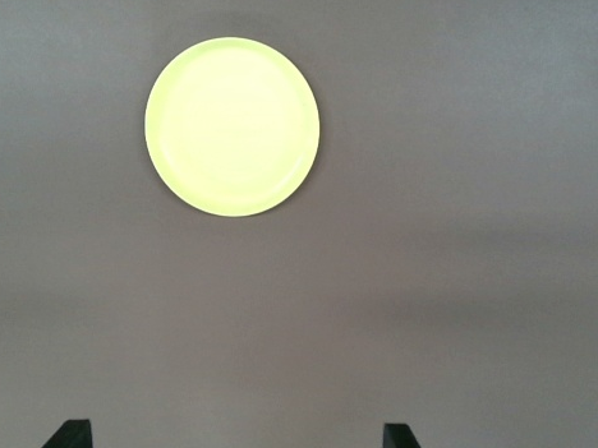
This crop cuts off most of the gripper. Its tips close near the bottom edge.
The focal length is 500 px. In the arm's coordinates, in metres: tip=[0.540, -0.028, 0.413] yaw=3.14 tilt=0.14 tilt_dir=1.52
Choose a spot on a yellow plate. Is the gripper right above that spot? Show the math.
Yellow plate: pixel (230, 116)
Where the gripper would land: (264, 216)
Error right in the picture ≈ -0.035 m
Error up in the picture ≈ 0.111 m
Picture right, in the arm's axes = (cos(yaw), sin(yaw)) = (cos(3.14), sin(3.14)) = (-1.000, 0.002)
Picture up, in the arm's axes = (-sin(yaw), cos(yaw)) = (-0.002, -1.000)
Move = error right × picture right + error up × picture up = -0.035 × (-1.000, 0.002) + 0.111 × (-0.002, -1.000) = (0.035, -0.111) m
Goal = tip + move = (0.540, -0.028) + (0.035, -0.111) = (0.575, -0.139) m
Distance to move = √(0.035² + (-0.111)²) = 0.116 m
Lined up (within 0.02 m)? 0.116 ≥ 0.02, so no
